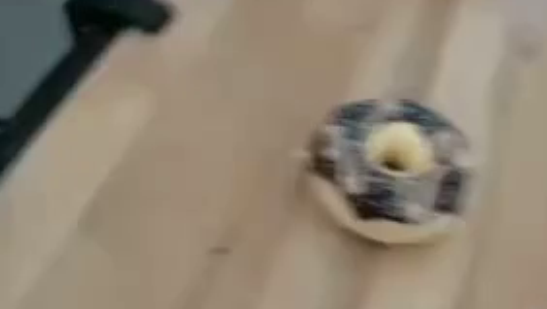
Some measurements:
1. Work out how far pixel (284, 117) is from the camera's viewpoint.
Approximately 34.6 cm.
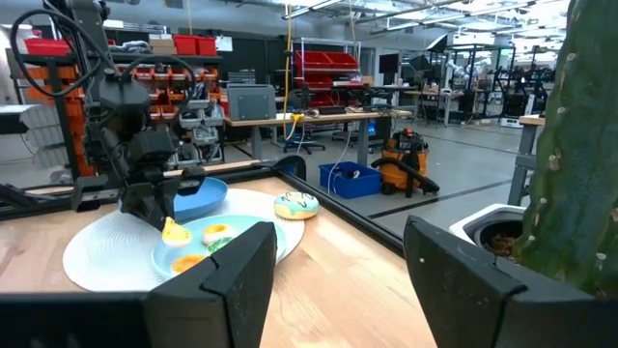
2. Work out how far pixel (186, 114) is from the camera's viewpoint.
Approximately 210.7 cm.
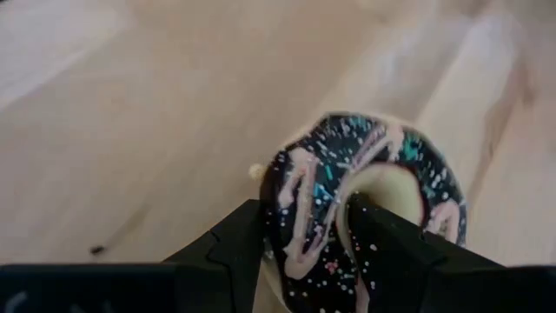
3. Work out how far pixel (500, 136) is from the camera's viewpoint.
Approximately 15.0 cm.
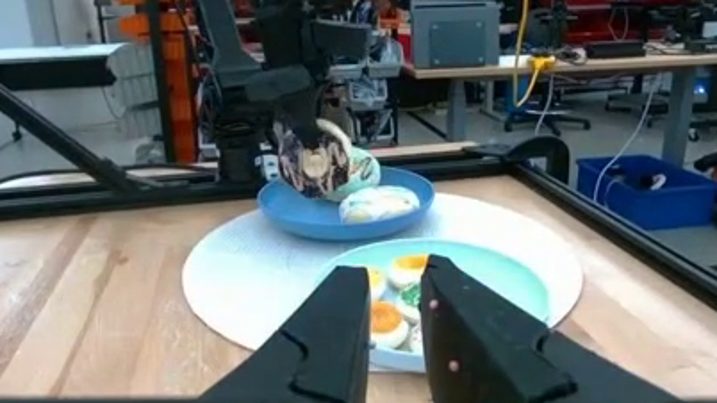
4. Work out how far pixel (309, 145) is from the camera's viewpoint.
Approximately 61.2 cm.
